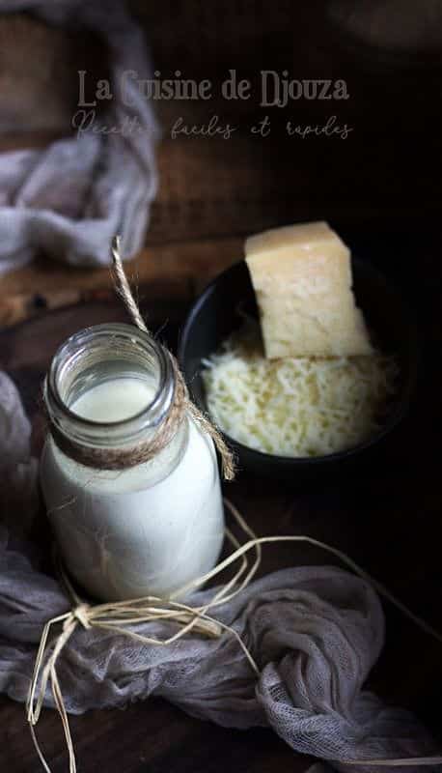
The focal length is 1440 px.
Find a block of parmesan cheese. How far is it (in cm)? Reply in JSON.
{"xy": [305, 293], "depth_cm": 74.7}
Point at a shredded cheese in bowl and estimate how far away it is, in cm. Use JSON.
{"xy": [294, 398], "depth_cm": 75.5}
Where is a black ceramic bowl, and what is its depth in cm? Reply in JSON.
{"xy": [227, 320], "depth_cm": 78.4}
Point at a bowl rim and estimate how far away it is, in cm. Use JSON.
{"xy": [334, 455], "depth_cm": 69.8}
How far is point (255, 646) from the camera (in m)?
0.68
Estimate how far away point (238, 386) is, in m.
0.76
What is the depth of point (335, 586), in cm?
69.7
